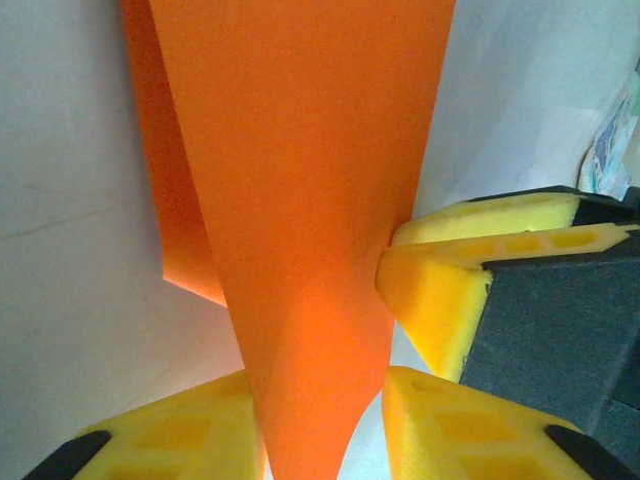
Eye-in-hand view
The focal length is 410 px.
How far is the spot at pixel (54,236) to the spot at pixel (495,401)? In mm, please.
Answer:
They're about 80 mm apart.
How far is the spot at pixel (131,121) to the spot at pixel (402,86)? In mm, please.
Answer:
They're about 80 mm apart.
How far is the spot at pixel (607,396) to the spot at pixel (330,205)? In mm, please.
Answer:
They're about 80 mm apart.
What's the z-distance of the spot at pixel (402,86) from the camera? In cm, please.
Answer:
11.9 cm.
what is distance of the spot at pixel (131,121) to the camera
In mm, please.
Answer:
Its depth is about 67 mm.
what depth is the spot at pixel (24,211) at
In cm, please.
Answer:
It's about 6.0 cm away.
